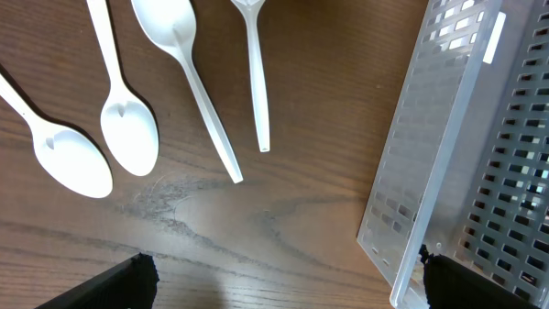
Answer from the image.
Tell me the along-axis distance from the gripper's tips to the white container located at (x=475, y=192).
Approx. 17.8 cm.
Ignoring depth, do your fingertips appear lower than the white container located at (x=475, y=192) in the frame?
Yes.
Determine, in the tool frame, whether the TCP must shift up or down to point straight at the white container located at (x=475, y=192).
Move down.
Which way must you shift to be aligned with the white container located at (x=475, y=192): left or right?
Pretty sure it's right.
